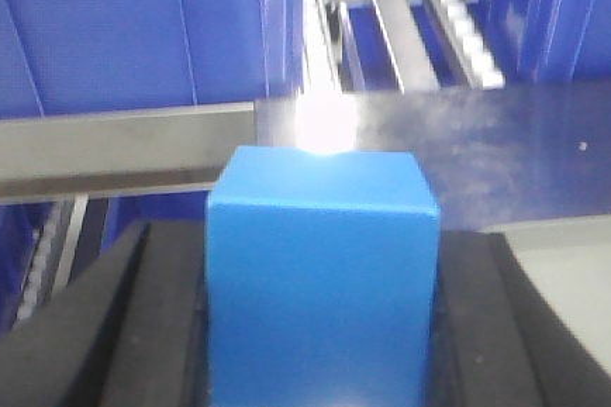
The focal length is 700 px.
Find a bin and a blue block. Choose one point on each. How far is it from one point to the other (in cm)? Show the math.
Bin: at (51, 34), depth ≈ 56.1 cm
Blue block: at (323, 241), depth ≈ 10.3 cm
Gap in the image plane ≈ 22.0 cm
Depth gap = 56.1 - 10.3 = 45.8 cm
Straight-line distance = √(gap in the image plane² + depth gap²) = √(22.0² + 45.8²) = 50.8 cm
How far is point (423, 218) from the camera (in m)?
0.10
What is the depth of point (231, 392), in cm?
11.6
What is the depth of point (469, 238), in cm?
11.9
